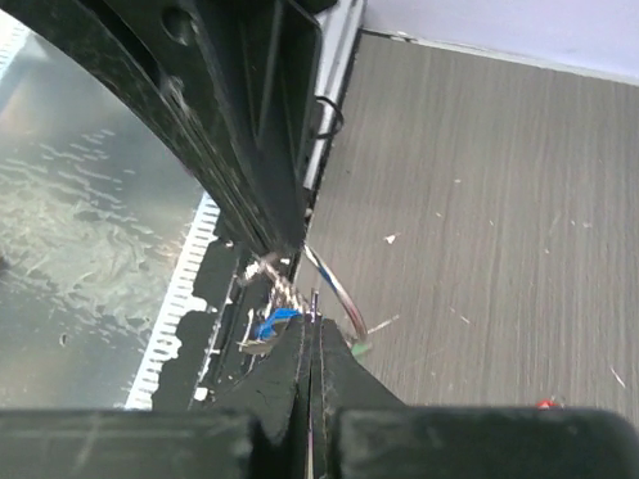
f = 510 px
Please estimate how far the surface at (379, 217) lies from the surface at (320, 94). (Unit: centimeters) 20.3
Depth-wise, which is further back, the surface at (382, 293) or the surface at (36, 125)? surface at (36, 125)
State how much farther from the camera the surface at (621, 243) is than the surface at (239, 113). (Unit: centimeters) 46.3
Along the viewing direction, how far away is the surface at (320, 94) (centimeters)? 70.5
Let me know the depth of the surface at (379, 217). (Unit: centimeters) 62.6
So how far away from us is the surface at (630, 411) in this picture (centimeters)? 52.6
